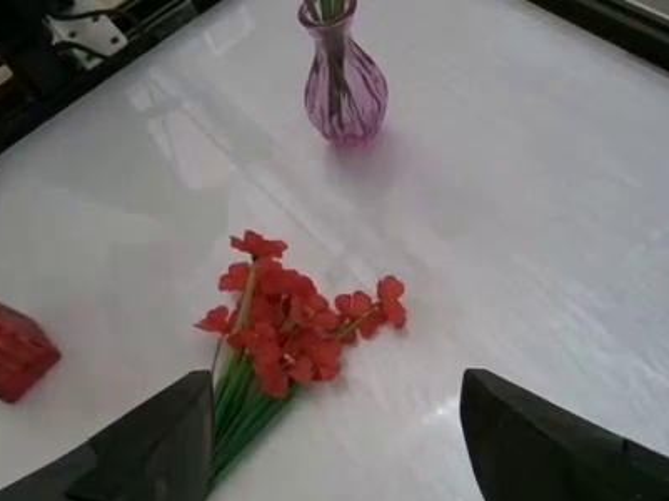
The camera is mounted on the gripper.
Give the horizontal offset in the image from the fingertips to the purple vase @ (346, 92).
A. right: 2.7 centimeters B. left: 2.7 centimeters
A.
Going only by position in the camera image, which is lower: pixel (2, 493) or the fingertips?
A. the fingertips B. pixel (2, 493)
B.
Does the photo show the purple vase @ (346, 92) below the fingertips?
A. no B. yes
A.
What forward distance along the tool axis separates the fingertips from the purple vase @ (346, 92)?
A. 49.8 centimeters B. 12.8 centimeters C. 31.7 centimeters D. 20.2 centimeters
C.
